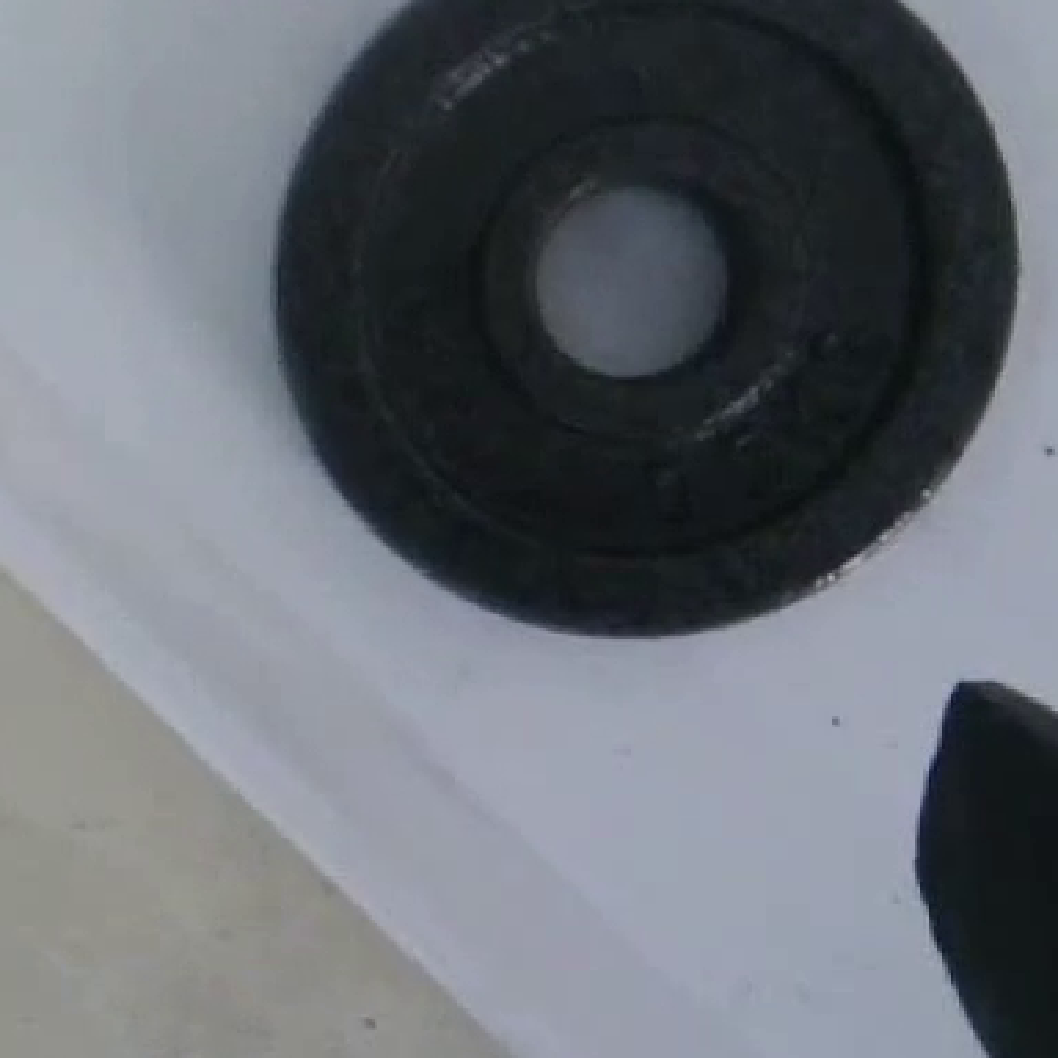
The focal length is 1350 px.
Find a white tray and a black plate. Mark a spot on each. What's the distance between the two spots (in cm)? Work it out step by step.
White tray: pixel (180, 516), depth ≈ 18.8 cm
Black plate: pixel (646, 489), depth ≈ 17.2 cm
Offset across the image ≈ 6.1 cm
Depth offset = 18.8 − 17.2 = 1.6 cm
Total distance = √(offset across the image² + depth offset²) = √(6.1² + 1.6²) = 6.3 cm
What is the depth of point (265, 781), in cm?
18.8
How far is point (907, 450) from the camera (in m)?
0.170
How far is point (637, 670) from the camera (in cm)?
18.7
